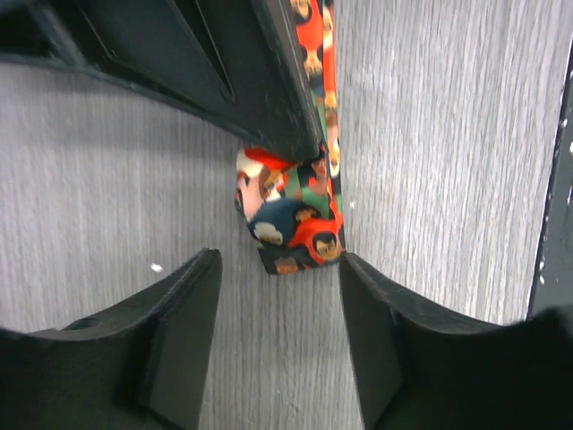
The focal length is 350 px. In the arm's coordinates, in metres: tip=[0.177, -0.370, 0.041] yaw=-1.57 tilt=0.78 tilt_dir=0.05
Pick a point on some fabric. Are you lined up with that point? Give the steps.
Fabric: pixel (289, 202)
Spot straight below the gripper: (279, 259)
Error right in the picture ~ 0.004 m
Error up in the picture ~ 0.025 m
Picture right, in the arm's axes = (cos(yaw), sin(yaw)) = (cos(-1.57), sin(-1.57)) = (0.001, -1.000)
Picture up, in the arm's axes = (-sin(yaw), cos(yaw)) = (1.000, 0.001)
Move = error right * picture right + error up * picture up = 0.004 * (0.001, -1.000) + 0.025 * (1.000, 0.001) = (0.025, -0.004) m
Target = tip + move = (0.177, -0.370) + (0.025, -0.004) = (0.202, -0.374) m
Length of the move = sqrt(0.025**2 + (-0.004)**2) = 0.025 m
Lined up (within 0.02 m)? 0.025 >= 0.02, so no
